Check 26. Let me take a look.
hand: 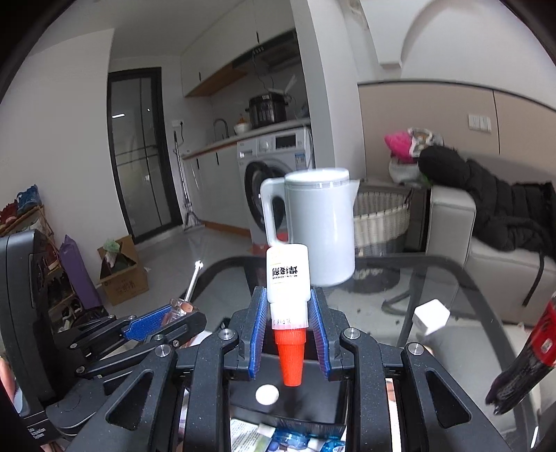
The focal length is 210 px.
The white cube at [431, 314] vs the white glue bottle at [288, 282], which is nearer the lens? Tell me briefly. The white glue bottle is nearer the lens.
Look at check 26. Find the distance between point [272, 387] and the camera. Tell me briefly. Estimated at 0.23 m.
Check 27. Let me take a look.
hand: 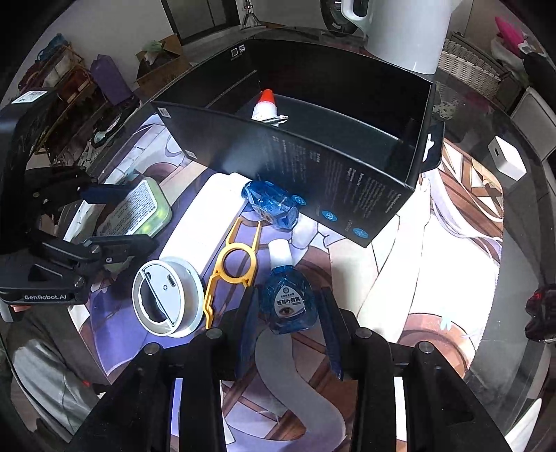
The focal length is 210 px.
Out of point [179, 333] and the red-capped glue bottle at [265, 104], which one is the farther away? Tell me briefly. The more distant is the red-capped glue bottle at [265, 104].
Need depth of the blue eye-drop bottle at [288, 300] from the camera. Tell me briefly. I'd say 0.11 m.
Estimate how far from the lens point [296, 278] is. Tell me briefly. 0.12 m.
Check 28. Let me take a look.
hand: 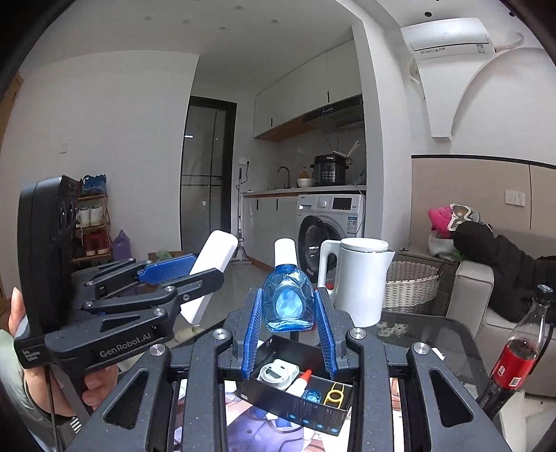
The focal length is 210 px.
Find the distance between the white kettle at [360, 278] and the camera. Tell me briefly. About 0.50 m from the camera.
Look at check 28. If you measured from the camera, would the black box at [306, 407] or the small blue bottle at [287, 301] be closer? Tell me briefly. the small blue bottle
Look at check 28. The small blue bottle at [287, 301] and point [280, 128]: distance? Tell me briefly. My estimate is 2.57 m.
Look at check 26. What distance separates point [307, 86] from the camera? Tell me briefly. About 0.94 m from the camera.
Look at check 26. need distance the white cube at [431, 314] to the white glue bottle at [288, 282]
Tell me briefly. Just about 0.30 m.
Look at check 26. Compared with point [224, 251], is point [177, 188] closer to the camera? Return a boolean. false
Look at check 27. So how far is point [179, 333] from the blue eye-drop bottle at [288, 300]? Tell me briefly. Best guess: 0.08 m.
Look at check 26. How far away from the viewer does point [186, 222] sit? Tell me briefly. 2.36 m.
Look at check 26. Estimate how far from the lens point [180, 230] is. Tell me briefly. The camera is 2.33 m from point [180, 230].
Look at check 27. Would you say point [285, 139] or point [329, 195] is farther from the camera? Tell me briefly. That would be point [329, 195].
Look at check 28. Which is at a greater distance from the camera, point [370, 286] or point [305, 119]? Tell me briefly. Point [305, 119] is deeper.
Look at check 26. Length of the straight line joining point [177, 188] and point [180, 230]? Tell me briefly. approx 0.50 m
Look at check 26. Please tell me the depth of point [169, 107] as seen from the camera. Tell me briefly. Maybe 1.86 m.
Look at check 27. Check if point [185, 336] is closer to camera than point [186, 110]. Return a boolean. false
